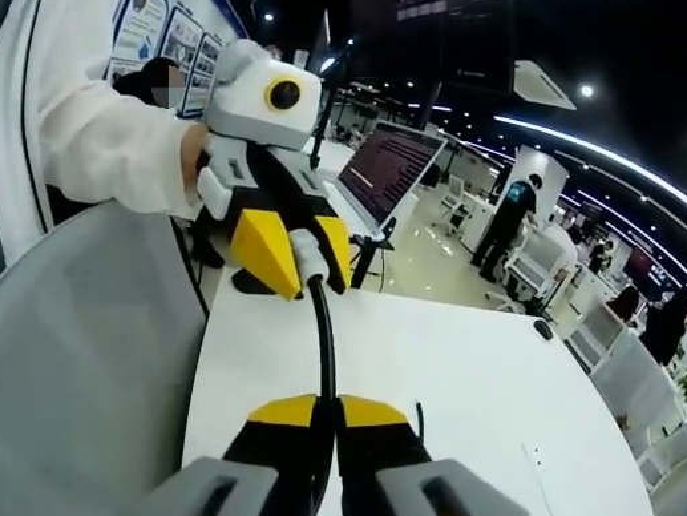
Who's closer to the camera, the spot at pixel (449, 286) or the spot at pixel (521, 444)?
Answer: The spot at pixel (521, 444).
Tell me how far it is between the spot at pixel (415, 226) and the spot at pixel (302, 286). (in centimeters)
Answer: Roughly 421.1cm.
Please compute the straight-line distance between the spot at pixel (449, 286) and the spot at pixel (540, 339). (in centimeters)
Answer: Roughly 203.9cm.
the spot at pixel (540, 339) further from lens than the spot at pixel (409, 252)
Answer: No.
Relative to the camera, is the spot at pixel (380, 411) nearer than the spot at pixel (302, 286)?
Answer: Yes.
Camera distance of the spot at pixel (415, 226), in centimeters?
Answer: Roughly 416.3cm.
